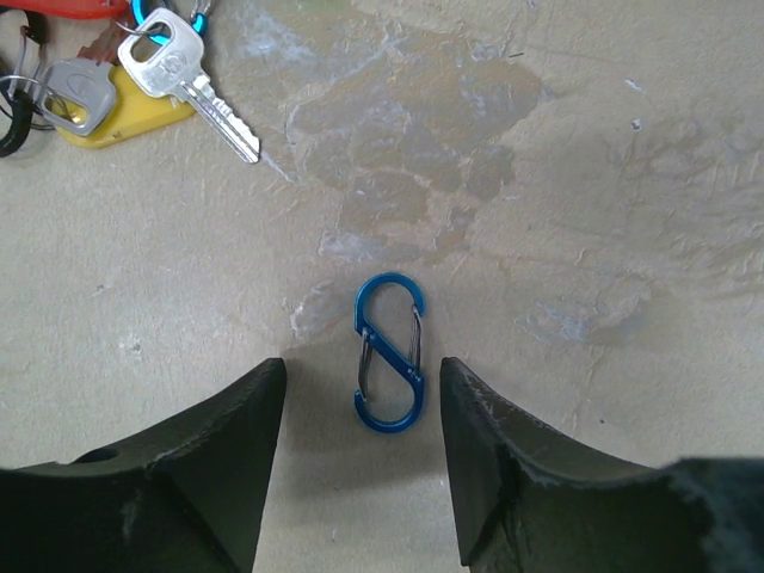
Someone named the side of the blue clip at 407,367 that the yellow-tagged key at 139,114 is on and got it right. Which side did they name, right or left?
1. left 2. right
=> 1
If objects are stored in an array ordered by image column, with index 0 at the left, which gets the last index: the blue clip or the yellow-tagged key at 139,114?
1. the blue clip 2. the yellow-tagged key
=> 1
If you convert top-origin pixel y to y-up coordinates using y' = height - y, which has the smaller y', the yellow-tagged key at 139,114 or the blue clip?
1. the blue clip 2. the yellow-tagged key
=> 1
